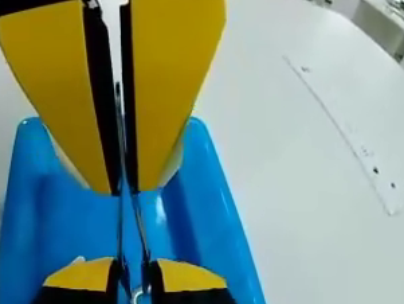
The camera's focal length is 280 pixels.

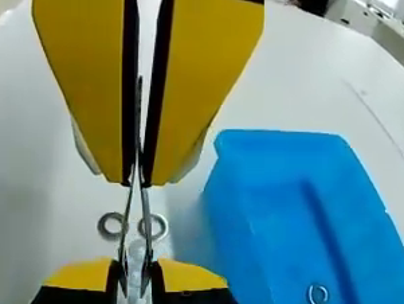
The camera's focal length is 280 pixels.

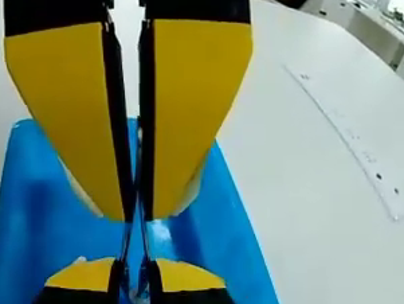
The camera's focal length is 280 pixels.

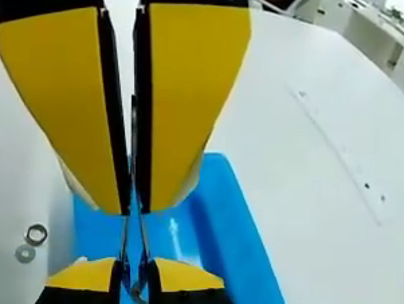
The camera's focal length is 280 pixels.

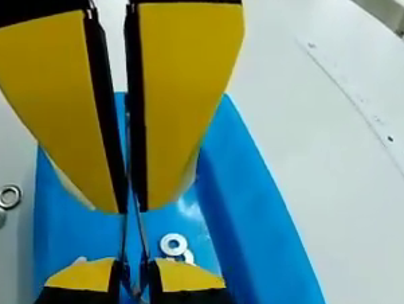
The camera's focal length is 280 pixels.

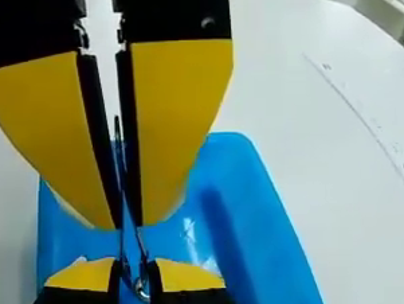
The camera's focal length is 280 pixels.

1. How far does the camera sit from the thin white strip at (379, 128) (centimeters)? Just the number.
32.4
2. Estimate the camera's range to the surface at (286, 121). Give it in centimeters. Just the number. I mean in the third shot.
31.9
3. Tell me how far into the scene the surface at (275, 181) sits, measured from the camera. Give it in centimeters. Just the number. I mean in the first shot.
25.2
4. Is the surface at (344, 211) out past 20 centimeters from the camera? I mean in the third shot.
Yes
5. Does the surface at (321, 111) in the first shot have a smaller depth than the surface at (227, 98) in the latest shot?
No
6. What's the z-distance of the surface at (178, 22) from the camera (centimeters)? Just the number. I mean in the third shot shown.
5.0
